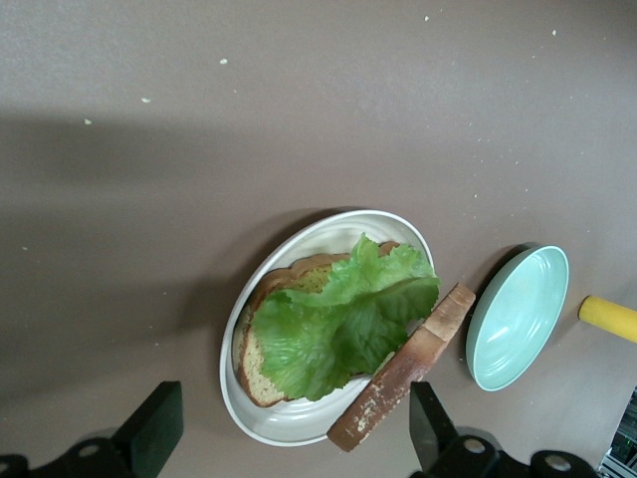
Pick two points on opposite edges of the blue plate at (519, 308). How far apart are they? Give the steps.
Actual span ≈ 19.6 cm
Opposite edges: (480, 386), (550, 246)
Span in the image = √((550 - 480)² + (386 - 246)²) = 157 px
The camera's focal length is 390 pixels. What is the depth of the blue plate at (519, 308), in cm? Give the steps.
Depth = focal length · actual span / span in the image = 390 · 19.6 / 157 = 48.7 cm
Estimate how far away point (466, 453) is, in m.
0.100
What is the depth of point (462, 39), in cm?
30.9
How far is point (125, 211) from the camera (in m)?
0.208
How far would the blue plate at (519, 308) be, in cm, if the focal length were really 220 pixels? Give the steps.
Depth = focal length · actual span / span in the image = 220 · 19.6 / 157 = 27.5 cm
